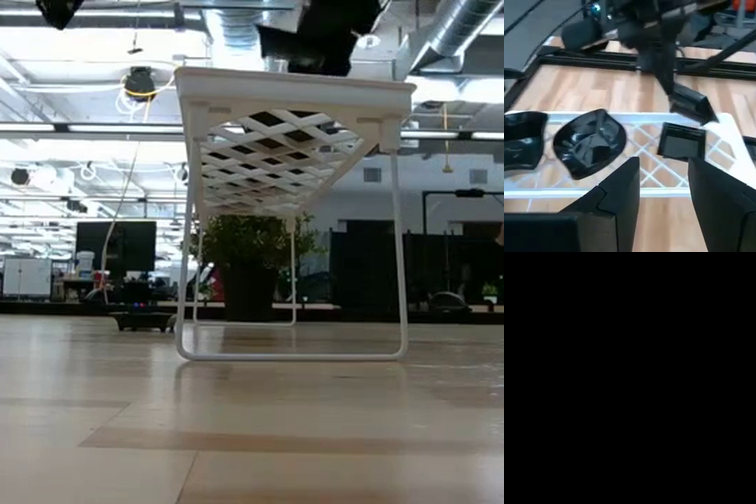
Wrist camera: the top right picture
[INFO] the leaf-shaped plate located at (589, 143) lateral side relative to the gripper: left
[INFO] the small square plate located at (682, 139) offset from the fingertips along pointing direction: 20 centimeters
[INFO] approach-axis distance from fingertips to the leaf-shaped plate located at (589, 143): 16 centimeters
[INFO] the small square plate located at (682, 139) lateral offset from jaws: right by 4 centimeters
